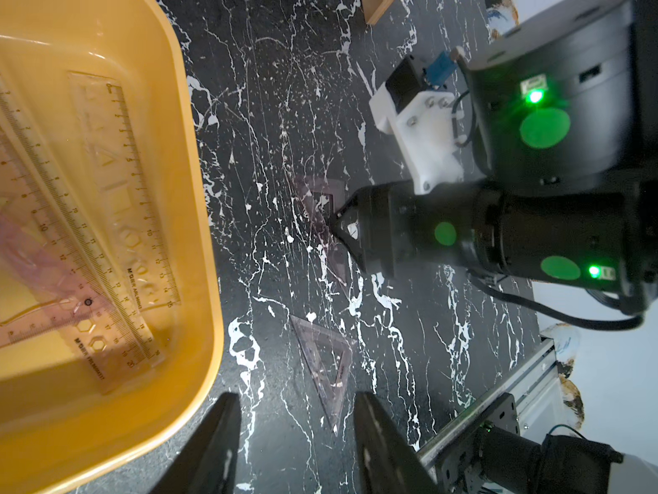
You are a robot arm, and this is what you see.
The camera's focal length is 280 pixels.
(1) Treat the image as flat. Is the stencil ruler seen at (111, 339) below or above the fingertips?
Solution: Above
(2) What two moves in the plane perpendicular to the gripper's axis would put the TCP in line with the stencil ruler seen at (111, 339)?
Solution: Left: 12.5cm, then down: 4.7cm
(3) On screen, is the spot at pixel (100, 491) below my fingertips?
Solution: Yes
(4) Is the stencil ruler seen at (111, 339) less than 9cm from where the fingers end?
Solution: No
